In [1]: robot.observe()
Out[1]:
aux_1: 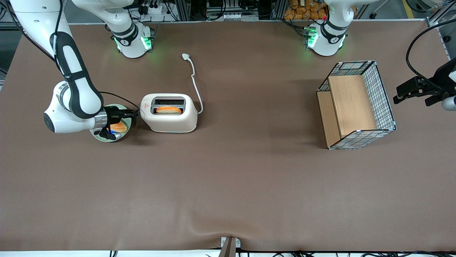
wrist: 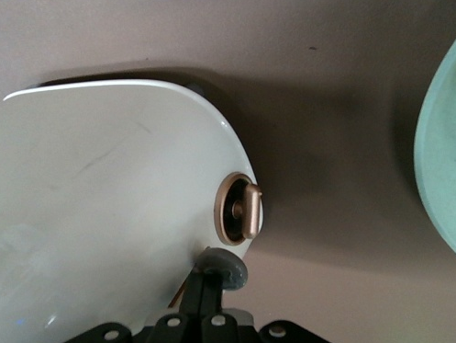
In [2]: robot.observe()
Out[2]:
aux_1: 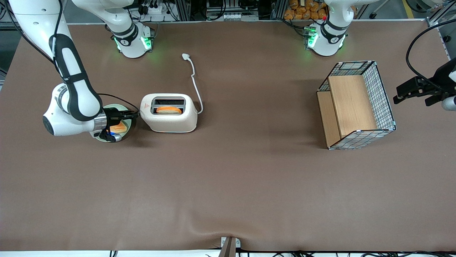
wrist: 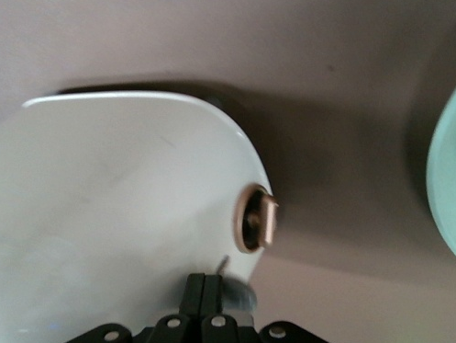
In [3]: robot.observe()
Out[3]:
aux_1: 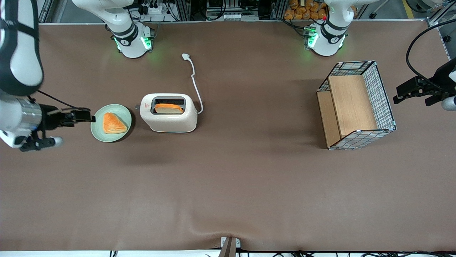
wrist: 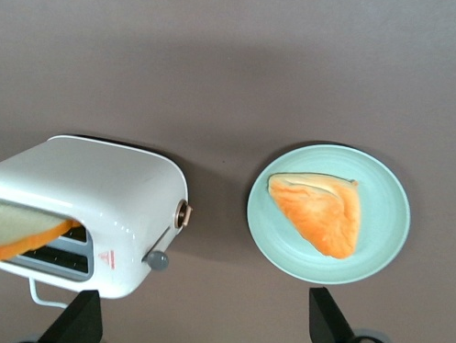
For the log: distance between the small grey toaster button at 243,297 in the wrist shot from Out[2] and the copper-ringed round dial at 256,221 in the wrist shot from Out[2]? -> About 41 mm
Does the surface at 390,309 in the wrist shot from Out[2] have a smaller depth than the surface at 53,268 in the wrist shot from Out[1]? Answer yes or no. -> No
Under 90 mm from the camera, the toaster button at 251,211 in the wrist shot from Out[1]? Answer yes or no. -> No
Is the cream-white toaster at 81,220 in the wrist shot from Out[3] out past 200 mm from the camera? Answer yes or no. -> Yes
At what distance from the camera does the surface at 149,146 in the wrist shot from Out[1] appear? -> About 163 mm
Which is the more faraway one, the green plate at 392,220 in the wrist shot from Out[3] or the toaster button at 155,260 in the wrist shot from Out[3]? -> The green plate
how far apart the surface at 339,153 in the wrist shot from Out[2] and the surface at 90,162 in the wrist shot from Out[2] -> About 132 mm
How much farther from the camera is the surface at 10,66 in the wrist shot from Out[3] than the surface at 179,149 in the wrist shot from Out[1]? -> 333 mm
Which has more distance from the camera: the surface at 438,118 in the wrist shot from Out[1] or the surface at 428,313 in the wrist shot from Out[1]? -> The surface at 428,313 in the wrist shot from Out[1]
